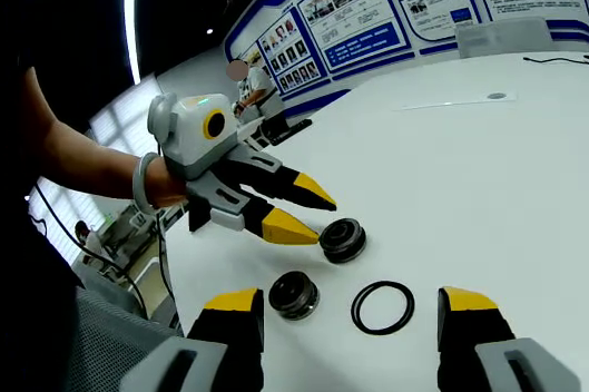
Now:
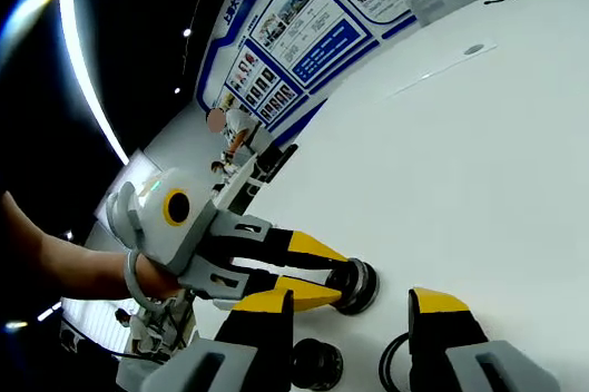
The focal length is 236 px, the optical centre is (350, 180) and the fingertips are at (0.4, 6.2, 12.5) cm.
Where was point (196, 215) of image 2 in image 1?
[224, 137]
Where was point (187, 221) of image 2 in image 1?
[217, 138]
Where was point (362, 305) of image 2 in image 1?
[347, 256]
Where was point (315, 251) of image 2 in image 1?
[315, 190]
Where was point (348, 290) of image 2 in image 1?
[339, 240]
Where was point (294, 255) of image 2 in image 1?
[296, 189]
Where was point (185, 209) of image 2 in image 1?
[220, 128]
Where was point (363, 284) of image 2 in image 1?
[354, 240]
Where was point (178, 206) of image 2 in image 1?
[216, 123]
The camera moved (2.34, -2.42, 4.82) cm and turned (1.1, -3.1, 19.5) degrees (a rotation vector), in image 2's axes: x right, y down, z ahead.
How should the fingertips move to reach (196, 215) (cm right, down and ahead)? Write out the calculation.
In image 1: (224, 137)
Lens distortion: too large to triangulate
Depth by eye ~ 15.6 cm
Right of the camera ~ -12.2 cm
Down from the camera ~ 2.8 cm
Offset = (right, down, depth) - fingertips = (-12.2, 2.8, 15.6) - (0.4, 6.2, 12.5) = (-12.6, -3.4, 3.1) cm
Between the fingers? no
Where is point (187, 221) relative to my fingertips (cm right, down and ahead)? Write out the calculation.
In image 1: (217, 138)
Lens distortion: too large to triangulate
Depth by eye ~ 14.6 cm
Right of the camera ~ -12.4 cm
Down from the camera ~ 3.1 cm
Offset = (right, down, depth) - fingertips = (-12.4, 3.1, 14.6) - (0.4, 6.2, 12.5) = (-12.8, -3.1, 2.1) cm
Between the fingers? no
